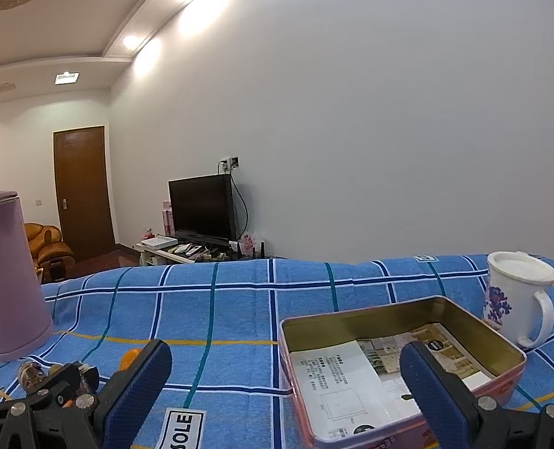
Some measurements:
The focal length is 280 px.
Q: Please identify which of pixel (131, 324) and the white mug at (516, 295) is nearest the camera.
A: the white mug at (516, 295)
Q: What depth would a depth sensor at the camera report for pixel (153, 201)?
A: 2814 millimeters
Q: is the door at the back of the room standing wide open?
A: No, it's closed.
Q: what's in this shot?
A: A robot gripper's dark fingers are over a table with a blue striped cloth, holding an open bin with papers in it and a mug, with a TV, a brown door and a leather-look chair in the room behind.
